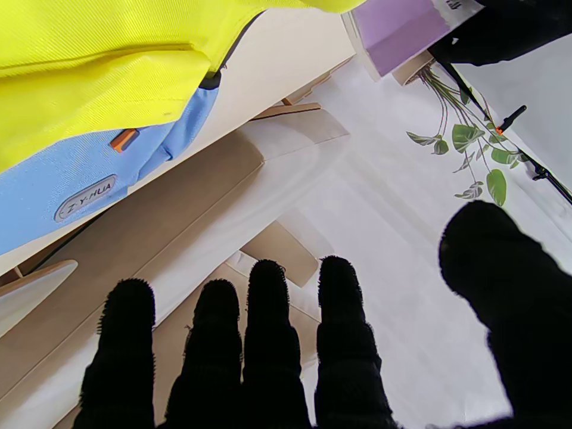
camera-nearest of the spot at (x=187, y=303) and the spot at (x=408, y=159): spot at (x=187, y=303)
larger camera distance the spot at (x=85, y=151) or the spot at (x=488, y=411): spot at (x=488, y=411)
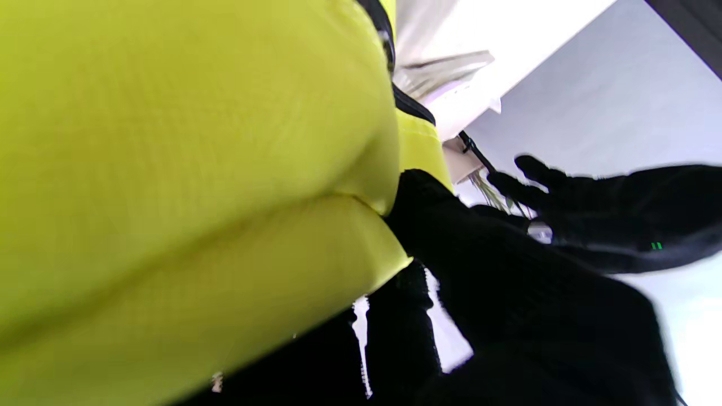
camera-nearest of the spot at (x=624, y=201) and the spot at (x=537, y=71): spot at (x=624, y=201)
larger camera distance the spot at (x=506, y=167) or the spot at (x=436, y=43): spot at (x=506, y=167)
